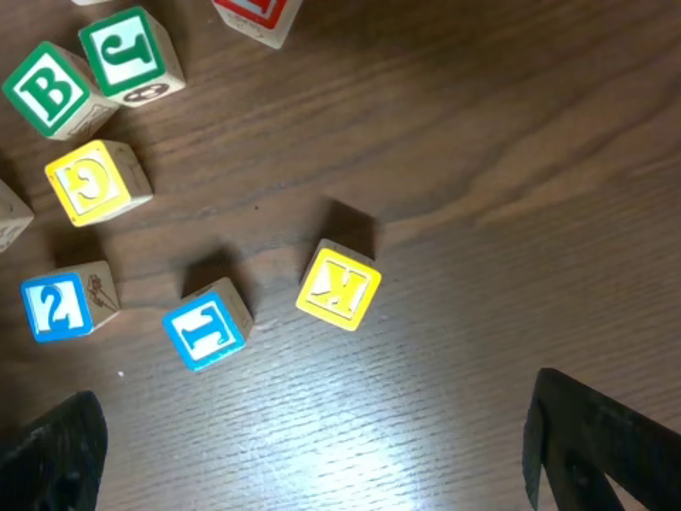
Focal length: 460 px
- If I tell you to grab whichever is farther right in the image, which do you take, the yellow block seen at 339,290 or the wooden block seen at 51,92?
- The yellow block.
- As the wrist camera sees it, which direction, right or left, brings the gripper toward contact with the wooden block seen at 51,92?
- Left.
